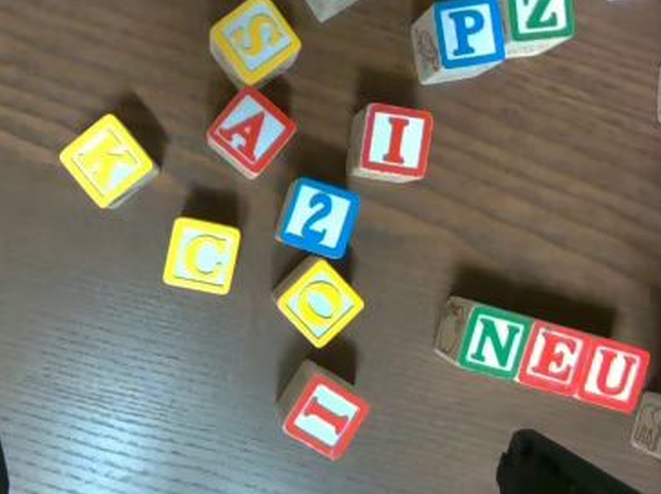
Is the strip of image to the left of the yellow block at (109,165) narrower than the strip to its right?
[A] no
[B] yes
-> B
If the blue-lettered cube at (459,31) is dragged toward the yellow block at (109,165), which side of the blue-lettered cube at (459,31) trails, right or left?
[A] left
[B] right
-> B
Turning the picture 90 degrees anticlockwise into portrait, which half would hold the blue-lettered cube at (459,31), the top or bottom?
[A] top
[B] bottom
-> A
